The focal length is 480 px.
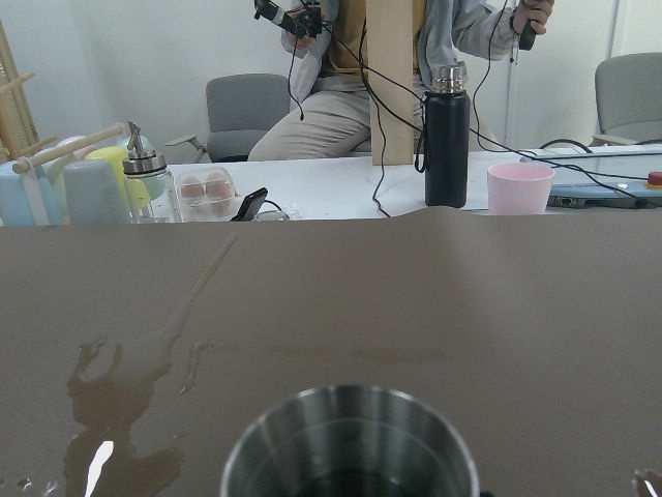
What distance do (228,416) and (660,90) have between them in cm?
210.1

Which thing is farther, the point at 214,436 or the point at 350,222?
the point at 350,222

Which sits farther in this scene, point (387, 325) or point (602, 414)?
point (387, 325)

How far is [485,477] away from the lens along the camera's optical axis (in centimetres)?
22.0

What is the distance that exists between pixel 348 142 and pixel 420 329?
1124 millimetres

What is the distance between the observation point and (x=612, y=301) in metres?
0.341

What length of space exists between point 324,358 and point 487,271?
16.6cm

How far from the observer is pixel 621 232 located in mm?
441

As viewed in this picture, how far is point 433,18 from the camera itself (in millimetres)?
1347

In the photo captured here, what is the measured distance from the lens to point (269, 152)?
1.286 m

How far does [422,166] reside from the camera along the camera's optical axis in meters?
0.816

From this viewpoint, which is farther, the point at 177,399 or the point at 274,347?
the point at 274,347

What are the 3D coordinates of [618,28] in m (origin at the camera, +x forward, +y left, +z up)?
(2.095, -1.255, 0.976)

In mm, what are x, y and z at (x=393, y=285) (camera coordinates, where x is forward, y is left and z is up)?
(386, -50, -27)

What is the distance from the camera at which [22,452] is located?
25.4 cm

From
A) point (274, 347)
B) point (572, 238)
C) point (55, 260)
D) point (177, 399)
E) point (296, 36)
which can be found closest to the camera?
point (177, 399)

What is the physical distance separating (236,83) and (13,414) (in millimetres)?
2125

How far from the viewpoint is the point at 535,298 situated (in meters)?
0.353

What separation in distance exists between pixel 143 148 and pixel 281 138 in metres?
0.741

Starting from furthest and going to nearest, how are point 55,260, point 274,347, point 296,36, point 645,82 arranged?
point 645,82, point 296,36, point 55,260, point 274,347

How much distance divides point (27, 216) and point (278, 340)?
473 mm

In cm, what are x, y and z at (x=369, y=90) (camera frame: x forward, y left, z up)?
(103.5, -8.2, 34.5)

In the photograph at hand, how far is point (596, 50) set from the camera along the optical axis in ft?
7.029
